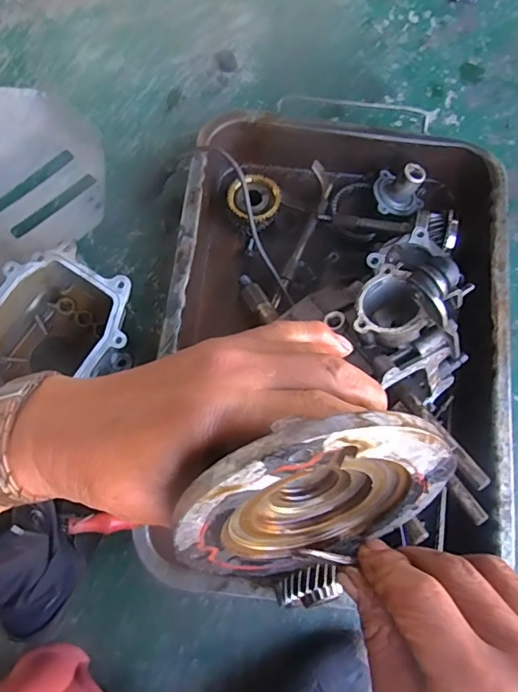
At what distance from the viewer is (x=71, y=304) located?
2.311ft

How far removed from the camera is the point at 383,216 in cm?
75.7

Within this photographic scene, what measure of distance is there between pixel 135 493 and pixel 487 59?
978 millimetres

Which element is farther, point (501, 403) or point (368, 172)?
point (368, 172)

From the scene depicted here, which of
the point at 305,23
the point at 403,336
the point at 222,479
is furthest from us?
the point at 305,23

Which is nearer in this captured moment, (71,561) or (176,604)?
(71,561)

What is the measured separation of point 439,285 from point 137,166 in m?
0.558

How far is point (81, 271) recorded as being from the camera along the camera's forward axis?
609 millimetres

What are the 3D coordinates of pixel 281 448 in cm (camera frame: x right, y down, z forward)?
(0.7, 3.3, 16.3)

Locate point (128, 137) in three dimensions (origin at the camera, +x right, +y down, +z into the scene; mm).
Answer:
(-214, -341, 823)

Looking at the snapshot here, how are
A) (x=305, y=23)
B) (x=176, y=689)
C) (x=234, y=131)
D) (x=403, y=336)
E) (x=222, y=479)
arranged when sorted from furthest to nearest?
(x=305, y=23), (x=234, y=131), (x=176, y=689), (x=403, y=336), (x=222, y=479)

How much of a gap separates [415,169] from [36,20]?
0.701 m

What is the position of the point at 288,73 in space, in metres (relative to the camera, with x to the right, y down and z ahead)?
(0.050, -0.468, 0.866)

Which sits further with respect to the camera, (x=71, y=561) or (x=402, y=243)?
(x=402, y=243)

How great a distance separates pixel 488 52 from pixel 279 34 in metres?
0.365

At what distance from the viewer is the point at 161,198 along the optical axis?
77.0 cm

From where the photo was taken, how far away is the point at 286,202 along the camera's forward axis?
801 millimetres

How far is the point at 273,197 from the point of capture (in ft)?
2.414

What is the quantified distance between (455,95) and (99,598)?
940 millimetres

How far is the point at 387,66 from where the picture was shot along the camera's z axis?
0.873 m

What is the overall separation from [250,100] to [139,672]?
0.854 meters

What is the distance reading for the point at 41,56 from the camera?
85.3 centimetres

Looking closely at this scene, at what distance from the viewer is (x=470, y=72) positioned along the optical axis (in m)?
0.867
